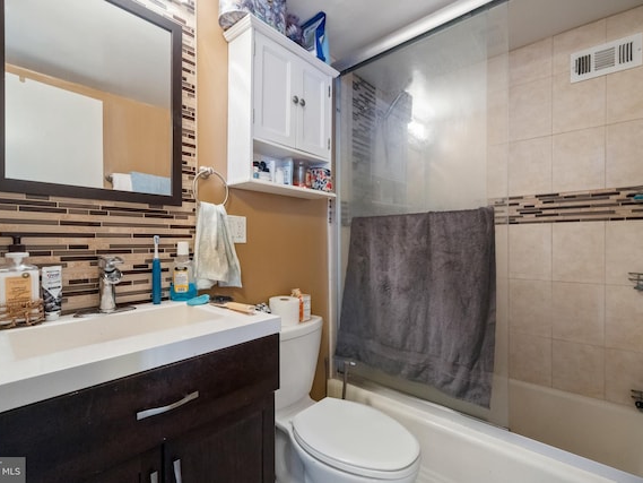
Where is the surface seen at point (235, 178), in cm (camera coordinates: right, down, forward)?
(-37, -27, 128)

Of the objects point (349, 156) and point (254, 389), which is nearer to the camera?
point (254, 389)

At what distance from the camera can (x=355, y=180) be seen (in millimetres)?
1826

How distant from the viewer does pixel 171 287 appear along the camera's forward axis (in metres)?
1.10

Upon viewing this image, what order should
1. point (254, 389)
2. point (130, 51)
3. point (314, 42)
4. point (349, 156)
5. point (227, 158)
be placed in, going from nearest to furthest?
1. point (254, 389)
2. point (130, 51)
3. point (227, 158)
4. point (314, 42)
5. point (349, 156)

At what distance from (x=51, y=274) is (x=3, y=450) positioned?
0.52 metres

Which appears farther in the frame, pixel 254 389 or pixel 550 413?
pixel 550 413

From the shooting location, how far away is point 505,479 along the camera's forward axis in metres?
1.23

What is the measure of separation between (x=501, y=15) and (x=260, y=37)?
1.04 m

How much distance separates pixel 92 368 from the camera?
20.6 inches

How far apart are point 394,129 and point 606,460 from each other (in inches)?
76.3

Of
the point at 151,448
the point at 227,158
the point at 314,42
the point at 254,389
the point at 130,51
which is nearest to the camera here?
the point at 151,448

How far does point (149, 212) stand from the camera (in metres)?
1.06

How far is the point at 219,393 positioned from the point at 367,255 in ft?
3.80

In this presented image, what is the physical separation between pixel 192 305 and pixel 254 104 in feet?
2.75

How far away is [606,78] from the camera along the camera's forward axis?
1704mm

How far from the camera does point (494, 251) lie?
4.50ft

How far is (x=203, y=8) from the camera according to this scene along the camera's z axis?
48.4 inches

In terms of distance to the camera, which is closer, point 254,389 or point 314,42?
point 254,389

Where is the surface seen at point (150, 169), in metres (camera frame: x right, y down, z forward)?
(-0.61, -0.26, 1.06)

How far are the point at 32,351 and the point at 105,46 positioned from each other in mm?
950

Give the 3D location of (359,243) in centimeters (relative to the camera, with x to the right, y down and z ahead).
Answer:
(22, 1, 177)

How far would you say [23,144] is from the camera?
0.81 m
